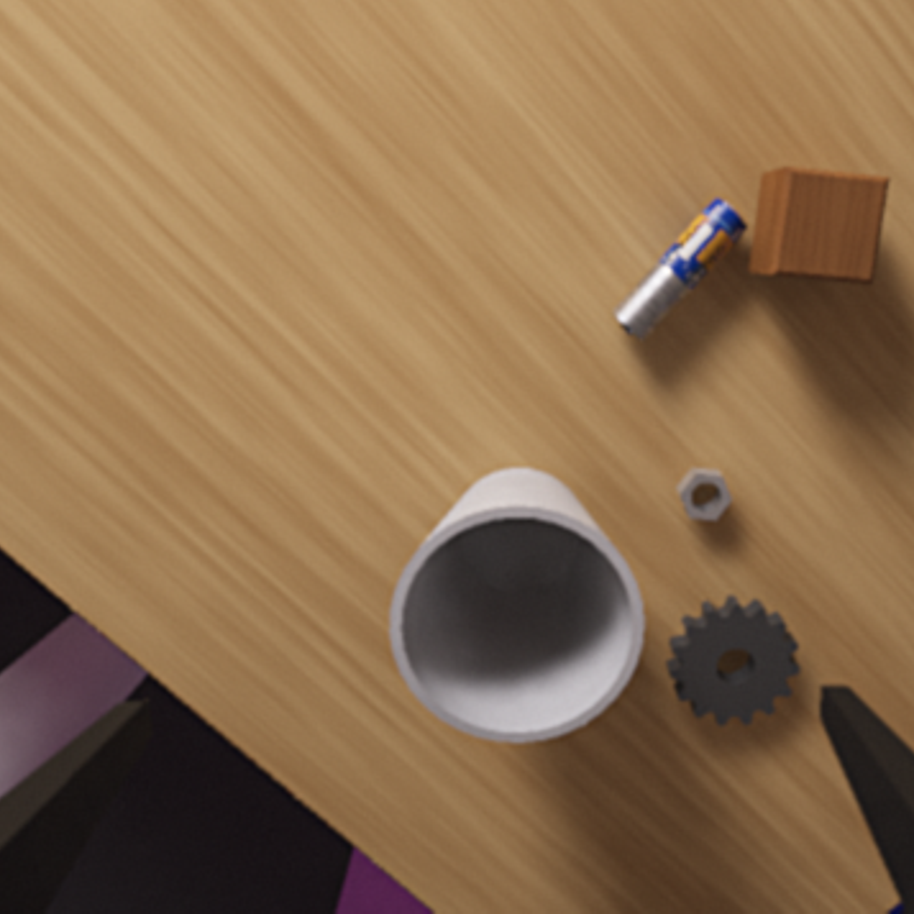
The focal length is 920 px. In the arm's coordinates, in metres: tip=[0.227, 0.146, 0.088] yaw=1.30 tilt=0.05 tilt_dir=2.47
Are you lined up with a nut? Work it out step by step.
Nut: at (713, 505)
Spot straight below the gripper: (504, 509)
Offset right in the image ≈ 0.072 m
Offset up in the image ≈ -0.019 m
Image right, in the arm's axes = (cos(yaw), sin(yaw)) = (cos(1.30), sin(1.30)) = (0.267, 0.964)
Image up, in the arm's axes = (-sin(yaw), cos(yaw)) = (-0.964, 0.267)
Move = offset right × image right + offset up × image up = 0.072 × (0.267, 0.964) + (-0.019) × (-0.964, 0.267) = (0.038, 0.064) m
Target = tip + move = (0.227, 0.146) + (0.038, 0.064) = (0.265, 0.210) m
Length of the move = √(0.038² + 0.064²) = 0.074 m
Lined up (within 0.02 m)? 0.074 ≥ 0.02, so no
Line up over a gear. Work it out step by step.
Gear: at (728, 636)
Spot straight below the gripper: (504, 509)
Offset right in the image ≈ 0.078 m
Offset up in the image ≈ -0.067 m
Image right, in the arm's axes = (cos(yaw), sin(yaw)) = (cos(1.30), sin(1.30)) = (0.267, 0.964)
Image up, in the arm's axes = (-sin(yaw), cos(yaw)) = (-0.964, 0.267)
Move = offset right × image right + offset up × image up = 0.078 × (0.267, 0.964) + (-0.067) × (-0.964, 0.267) = (0.085, 0.057) m
Target = tip + move = (0.227, 0.146) + (0.085, 0.057) = (0.312, 0.203) m
Length of the move = √(0.085² + 0.057²) = 0.102 m
Lined up before the move (within 0.02 m)? 0.102 ≥ 0.02, so no
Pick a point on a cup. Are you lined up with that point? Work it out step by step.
Cup: at (515, 613)
Spot straight below the gripper: (504, 509)
Offset right in the image ≈ 0.002 m
Offset up in the image ≈ -0.051 m
Image right, in the arm's axes = (cos(yaw), sin(yaw)) = (cos(1.30), sin(1.30)) = (0.267, 0.964)
Image up, in the arm's axes = (-sin(yaw), cos(yaw)) = (-0.964, 0.267)
Move = offset right × image right + offset up × image up = 0.002 × (0.267, 0.964) + (-0.051) × (-0.964, 0.267) = (0.050, -0.012) m
Target = tip + move = (0.227, 0.146) + (0.050, -0.012) = (0.277, 0.134) m
Length of the move = √(0.050² + (-0.012)²) = 0.051 m
Lined up (within 0.02 m)? 0.051 ≥ 0.02, so no
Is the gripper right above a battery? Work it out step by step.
Battery: at (679, 270)
Spot straight below the gripper: (504, 509)
Offset right in the image ≈ 0.056 m
Offset up in the image ≈ 0.062 m
Image right, in the arm's axes = (cos(yaw), sin(yaw)) = (cos(1.30), sin(1.30)) = (0.267, 0.964)
Image up, in the arm's axes = (-sin(yaw), cos(yaw)) = (-0.964, 0.267)
Move = offset right × image right + offset up × image up = 0.056 × (0.267, 0.964) + 0.062 × (-0.964, 0.267) = (-0.045, 0.071) m
Target = tip + move = (0.227, 0.146) + (-0.045, 0.071) = (0.182, 0.217) m
Length of the move = √((-0.045)² + 0.071²) = 0.084 m
Lined up (within 0.02 m)? 0.084 ≥ 0.02, so no
